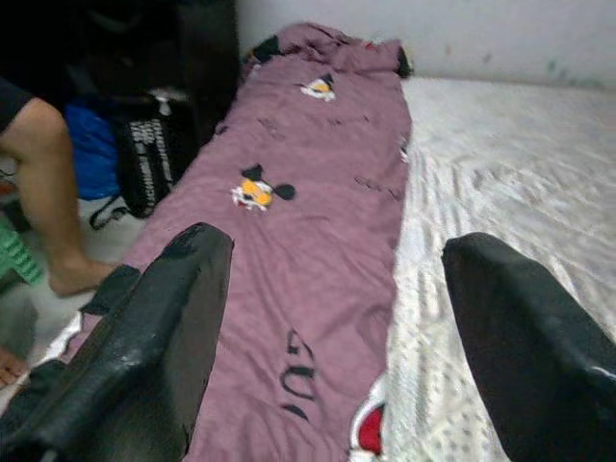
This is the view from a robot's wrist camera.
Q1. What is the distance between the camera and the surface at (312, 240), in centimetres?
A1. 60.6 centimetres, roughly.

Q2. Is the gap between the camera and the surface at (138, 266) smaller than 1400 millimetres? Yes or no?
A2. Yes

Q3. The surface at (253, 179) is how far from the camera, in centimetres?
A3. 74.9 centimetres from the camera.

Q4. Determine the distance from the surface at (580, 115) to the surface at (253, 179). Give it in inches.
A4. Around 35.0 inches, point to point.

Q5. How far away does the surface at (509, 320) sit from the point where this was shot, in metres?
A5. Roughly 0.072 metres.

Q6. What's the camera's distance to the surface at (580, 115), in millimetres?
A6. Approximately 1024 millimetres.

